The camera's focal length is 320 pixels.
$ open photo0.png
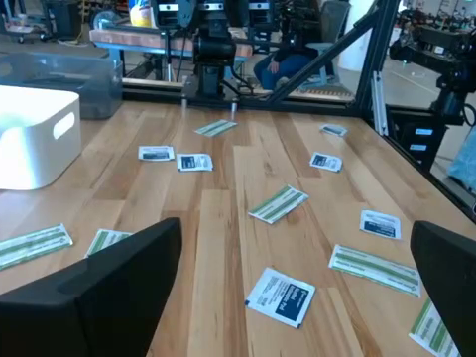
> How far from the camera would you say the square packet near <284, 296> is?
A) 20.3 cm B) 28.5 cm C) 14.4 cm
B
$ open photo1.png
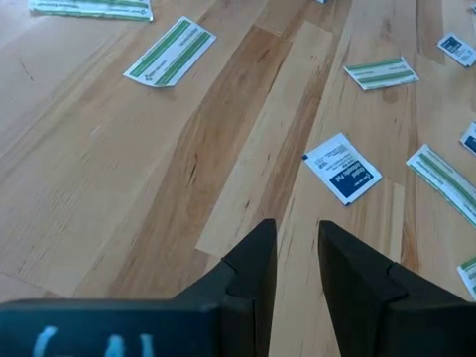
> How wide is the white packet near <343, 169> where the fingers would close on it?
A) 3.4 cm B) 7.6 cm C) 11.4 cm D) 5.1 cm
D
